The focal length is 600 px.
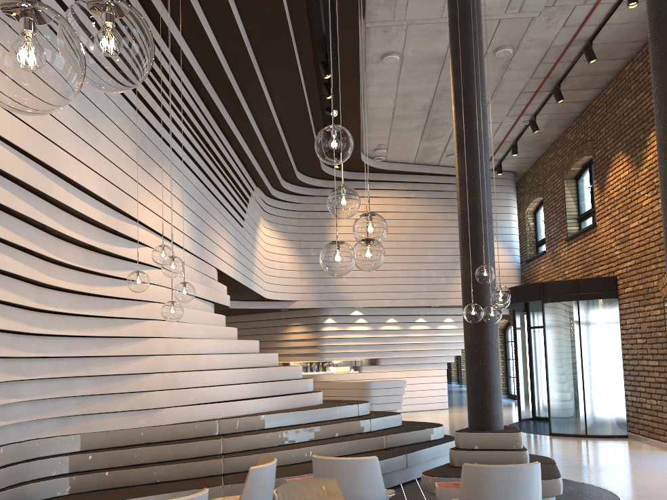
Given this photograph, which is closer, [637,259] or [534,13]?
[534,13]

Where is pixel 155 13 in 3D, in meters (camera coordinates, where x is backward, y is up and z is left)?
(-6.60, 2.49, 1.89)

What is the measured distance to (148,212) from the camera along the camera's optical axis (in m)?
5.93

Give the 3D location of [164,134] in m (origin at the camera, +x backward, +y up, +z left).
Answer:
(-6.60, 1.24, 1.83)

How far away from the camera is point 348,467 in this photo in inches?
178

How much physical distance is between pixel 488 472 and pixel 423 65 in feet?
24.3

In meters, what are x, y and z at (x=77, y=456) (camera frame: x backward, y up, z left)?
(-5.31, -1.89, 2.35)

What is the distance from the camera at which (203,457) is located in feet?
19.6

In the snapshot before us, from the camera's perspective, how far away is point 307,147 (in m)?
12.4

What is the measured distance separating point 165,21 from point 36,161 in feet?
11.1

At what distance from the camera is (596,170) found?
11438 millimetres

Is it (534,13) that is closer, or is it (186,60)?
(186,60)

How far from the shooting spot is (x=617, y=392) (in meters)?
10.1

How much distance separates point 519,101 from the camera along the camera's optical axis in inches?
452

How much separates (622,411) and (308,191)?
26.9ft

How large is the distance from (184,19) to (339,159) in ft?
17.3

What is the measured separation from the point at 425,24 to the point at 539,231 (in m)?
8.49

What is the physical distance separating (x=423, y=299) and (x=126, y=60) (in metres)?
13.9

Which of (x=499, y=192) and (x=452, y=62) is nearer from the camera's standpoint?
(x=452, y=62)

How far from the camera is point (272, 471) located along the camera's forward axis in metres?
4.41

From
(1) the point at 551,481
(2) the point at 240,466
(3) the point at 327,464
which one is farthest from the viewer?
(2) the point at 240,466

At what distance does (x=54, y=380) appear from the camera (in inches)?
203

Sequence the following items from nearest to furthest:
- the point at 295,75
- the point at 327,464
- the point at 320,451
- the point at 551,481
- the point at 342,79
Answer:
the point at 327,464 < the point at 551,481 < the point at 320,451 < the point at 295,75 < the point at 342,79
